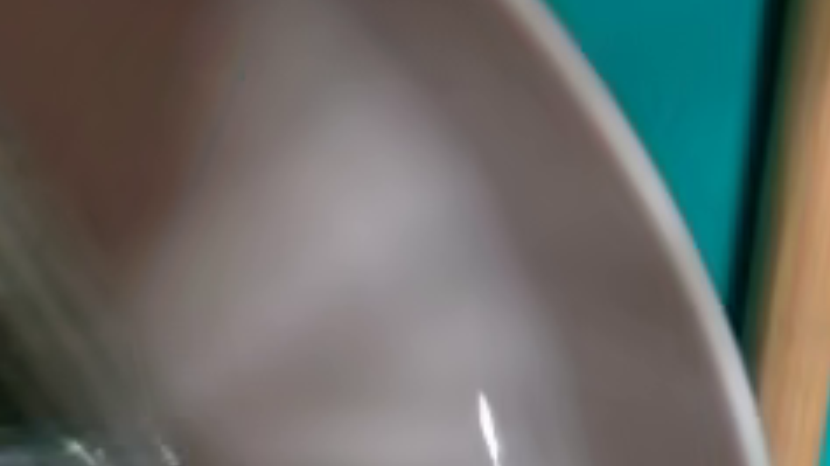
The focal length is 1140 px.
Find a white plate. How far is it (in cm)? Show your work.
Position in the image: (288, 89)
Edge pixels: (106, 280), (551, 22)
Span in pixels = √((551 - 106)² + (280 - 22)²) = 514 px
Physical span ≈ 3.8 cm
Distance = focal length · physical span / span in pixels = 1140 · 3.8 / 514 = 8.4 cm
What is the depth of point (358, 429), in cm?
9.4
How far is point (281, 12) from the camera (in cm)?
8.2
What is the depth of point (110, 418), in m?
0.089
